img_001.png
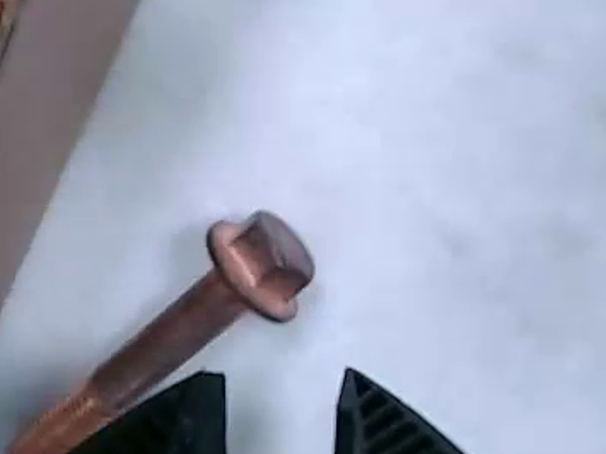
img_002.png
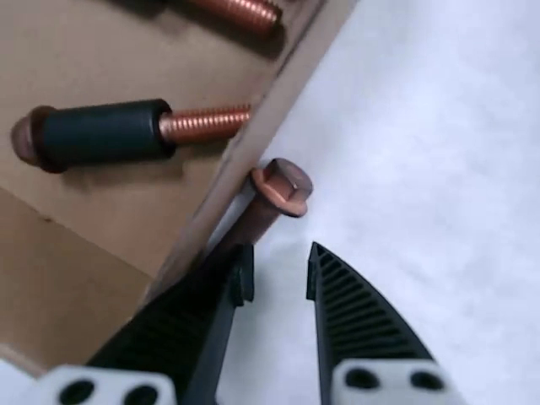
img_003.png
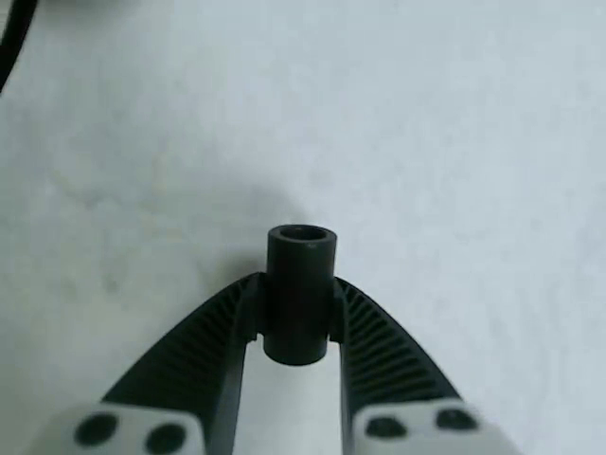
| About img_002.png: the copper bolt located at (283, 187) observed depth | 10.9 centimetres |
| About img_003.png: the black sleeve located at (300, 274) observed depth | 12.0 centimetres |
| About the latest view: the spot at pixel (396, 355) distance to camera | 9.6 centimetres |
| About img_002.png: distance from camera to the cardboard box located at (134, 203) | 13.6 centimetres |
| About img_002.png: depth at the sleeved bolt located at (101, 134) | 11.0 centimetres |
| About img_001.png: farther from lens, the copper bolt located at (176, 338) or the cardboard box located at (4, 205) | The copper bolt |
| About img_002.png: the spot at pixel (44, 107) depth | 11.4 centimetres |
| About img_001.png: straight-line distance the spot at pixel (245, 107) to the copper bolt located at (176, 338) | 4.3 centimetres |
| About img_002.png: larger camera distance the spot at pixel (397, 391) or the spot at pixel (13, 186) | The spot at pixel (13, 186) |
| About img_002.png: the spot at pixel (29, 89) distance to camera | 13.1 centimetres |
